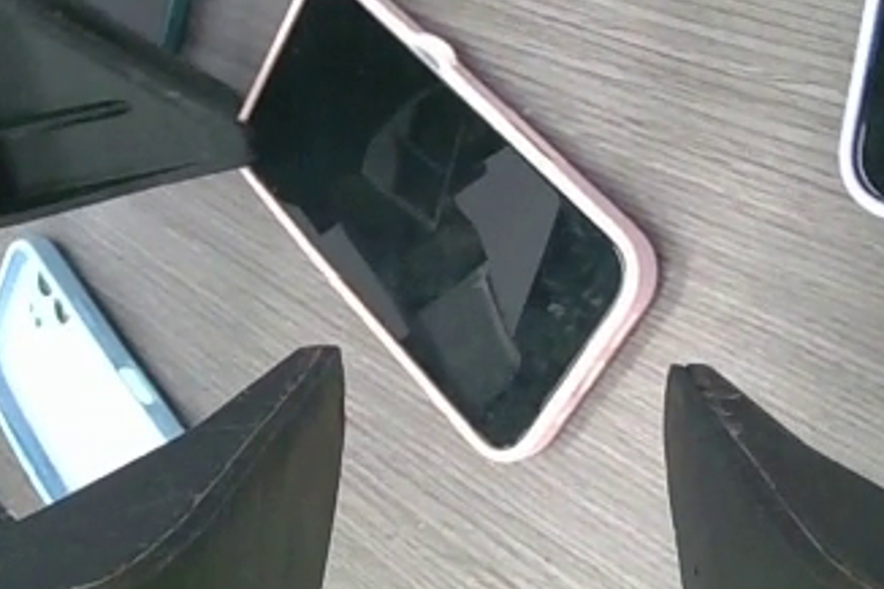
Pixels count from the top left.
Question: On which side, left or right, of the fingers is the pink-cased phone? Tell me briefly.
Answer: Confirmed: left.

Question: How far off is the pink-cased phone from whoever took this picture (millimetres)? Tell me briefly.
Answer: Depth: 300 mm.

